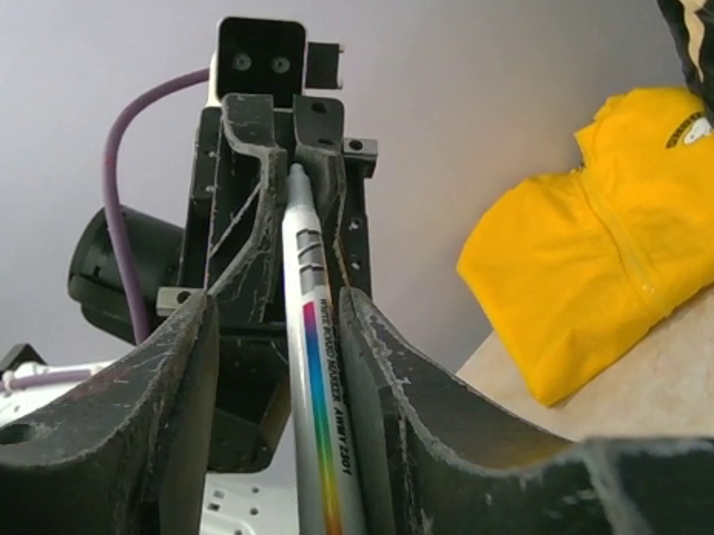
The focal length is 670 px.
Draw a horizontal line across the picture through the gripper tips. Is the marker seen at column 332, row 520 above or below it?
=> Below
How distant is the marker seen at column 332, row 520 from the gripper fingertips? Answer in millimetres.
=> Around 58 millimetres
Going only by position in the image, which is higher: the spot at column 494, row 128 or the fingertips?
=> The spot at column 494, row 128
